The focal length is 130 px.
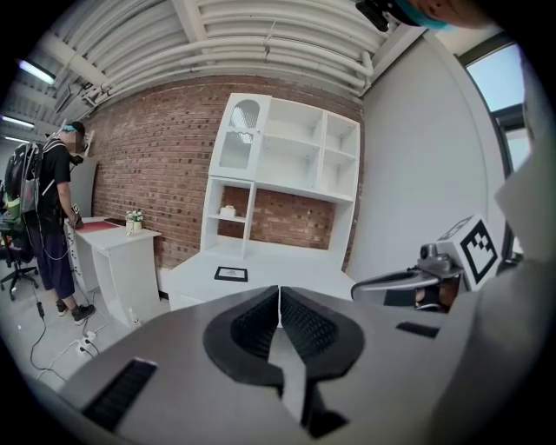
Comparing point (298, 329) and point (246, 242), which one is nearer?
point (298, 329)

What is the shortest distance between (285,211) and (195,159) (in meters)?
0.956

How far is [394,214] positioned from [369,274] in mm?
580

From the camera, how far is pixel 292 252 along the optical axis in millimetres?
1090

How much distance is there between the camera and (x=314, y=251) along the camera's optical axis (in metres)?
1.109

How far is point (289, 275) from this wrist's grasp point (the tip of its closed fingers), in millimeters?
665

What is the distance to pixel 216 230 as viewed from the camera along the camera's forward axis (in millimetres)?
1000

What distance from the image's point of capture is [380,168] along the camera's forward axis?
101.4 centimetres

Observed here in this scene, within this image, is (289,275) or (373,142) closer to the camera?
(289,275)

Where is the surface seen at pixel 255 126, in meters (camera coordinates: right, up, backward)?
(-0.142, 0.624, -0.743)

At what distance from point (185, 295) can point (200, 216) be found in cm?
77.1

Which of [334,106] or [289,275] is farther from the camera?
[334,106]

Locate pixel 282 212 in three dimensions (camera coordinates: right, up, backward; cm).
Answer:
(4.5, 8.2, -115.0)

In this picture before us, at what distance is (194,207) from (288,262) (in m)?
0.945

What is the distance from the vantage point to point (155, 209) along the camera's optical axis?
1015 mm

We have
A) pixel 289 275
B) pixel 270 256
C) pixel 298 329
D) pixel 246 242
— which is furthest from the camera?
pixel 270 256

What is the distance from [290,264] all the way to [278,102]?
119.6cm

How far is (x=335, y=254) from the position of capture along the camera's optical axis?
3.306 ft

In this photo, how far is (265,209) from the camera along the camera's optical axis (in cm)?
112.9

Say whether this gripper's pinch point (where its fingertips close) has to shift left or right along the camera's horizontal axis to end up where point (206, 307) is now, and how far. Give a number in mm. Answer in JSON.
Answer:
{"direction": "left", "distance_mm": 49}

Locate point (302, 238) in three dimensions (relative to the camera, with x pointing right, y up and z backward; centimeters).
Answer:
(23.1, -15.5, -119.0)

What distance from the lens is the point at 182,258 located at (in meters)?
1.086

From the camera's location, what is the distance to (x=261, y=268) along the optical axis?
2.440 ft

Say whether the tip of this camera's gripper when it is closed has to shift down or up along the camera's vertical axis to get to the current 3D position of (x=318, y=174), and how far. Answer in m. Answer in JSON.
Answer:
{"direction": "up", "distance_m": 0.371}

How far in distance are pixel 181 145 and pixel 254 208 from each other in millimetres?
959

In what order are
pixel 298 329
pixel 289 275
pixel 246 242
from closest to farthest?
pixel 298 329 → pixel 289 275 → pixel 246 242

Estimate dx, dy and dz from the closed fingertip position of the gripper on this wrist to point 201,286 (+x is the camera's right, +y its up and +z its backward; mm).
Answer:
(-321, -215, -359)
